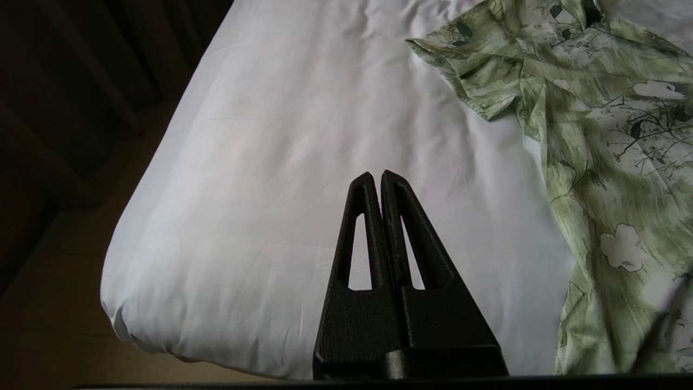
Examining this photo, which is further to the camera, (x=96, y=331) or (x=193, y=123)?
(x=96, y=331)

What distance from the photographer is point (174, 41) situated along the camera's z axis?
129.0 centimetres

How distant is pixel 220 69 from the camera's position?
41.3 centimetres

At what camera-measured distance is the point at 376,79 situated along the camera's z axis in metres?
0.434

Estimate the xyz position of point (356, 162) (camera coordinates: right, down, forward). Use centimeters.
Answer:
(1.1, -3.8, 34.5)

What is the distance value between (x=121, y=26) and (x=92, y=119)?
0.346 metres

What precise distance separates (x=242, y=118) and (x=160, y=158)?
88mm

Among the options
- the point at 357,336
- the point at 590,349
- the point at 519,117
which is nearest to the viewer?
the point at 357,336

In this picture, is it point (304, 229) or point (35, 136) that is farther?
point (35, 136)

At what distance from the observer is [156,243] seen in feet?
0.933

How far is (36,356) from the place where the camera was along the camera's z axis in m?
0.819

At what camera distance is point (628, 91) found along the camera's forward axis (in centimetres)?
42.5

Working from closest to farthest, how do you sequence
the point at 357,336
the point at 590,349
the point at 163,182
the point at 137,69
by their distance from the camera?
the point at 357,336 → the point at 590,349 → the point at 163,182 → the point at 137,69

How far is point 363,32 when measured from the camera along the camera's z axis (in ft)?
1.673

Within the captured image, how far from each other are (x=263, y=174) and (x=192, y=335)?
145 mm

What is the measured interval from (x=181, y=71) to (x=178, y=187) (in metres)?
1.268

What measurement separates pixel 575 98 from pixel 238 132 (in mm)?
384

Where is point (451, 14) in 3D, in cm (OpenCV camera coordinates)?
(17.0, -29.5, 55.2)

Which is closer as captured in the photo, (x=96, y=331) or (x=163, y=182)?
(x=163, y=182)

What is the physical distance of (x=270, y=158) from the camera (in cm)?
33.7

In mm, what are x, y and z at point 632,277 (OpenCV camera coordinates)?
(243, 64, 293)

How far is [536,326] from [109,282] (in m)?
0.342

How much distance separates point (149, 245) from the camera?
284 millimetres
